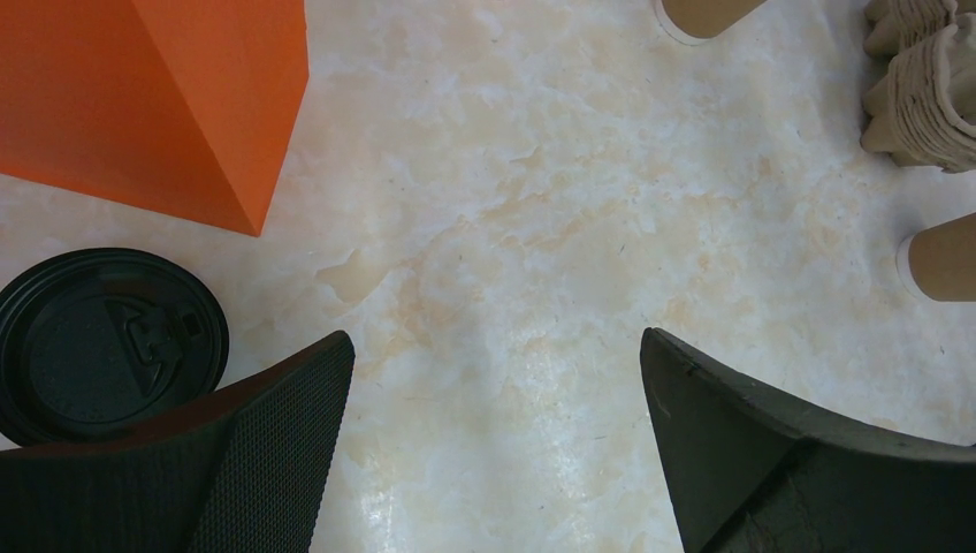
**Question:** Operator question: is the loose black lid at pixel (109, 341) on the right of the gripper?
**Answer:** no

**Question:** 9 centimeters forward along the gripper axis — would that still leave it short of the loose black lid at pixel (109, 341)?
**Answer:** no

